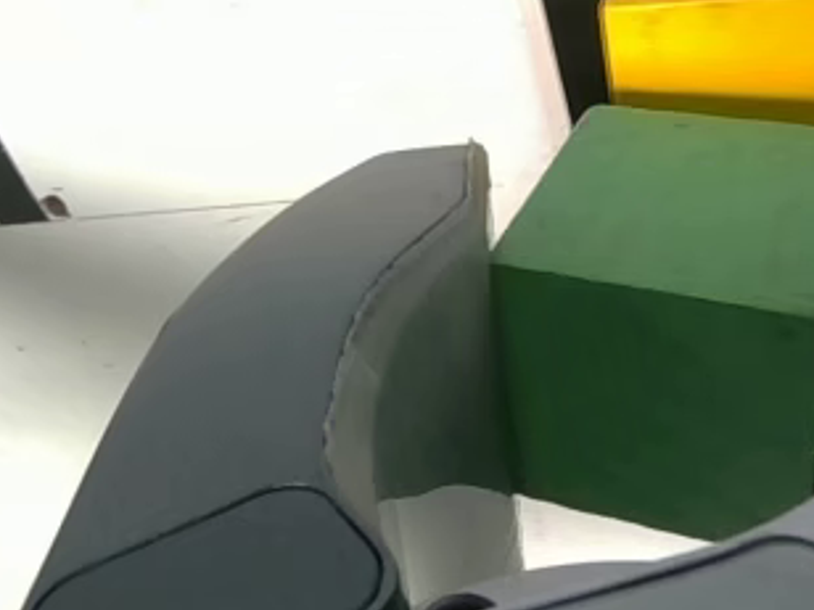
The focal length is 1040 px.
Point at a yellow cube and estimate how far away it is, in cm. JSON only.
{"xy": [749, 11], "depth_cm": 14.1}
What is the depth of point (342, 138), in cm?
27.4
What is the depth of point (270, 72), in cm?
26.6
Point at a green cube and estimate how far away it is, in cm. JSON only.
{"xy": [667, 270], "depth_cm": 11.0}
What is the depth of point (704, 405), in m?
0.113
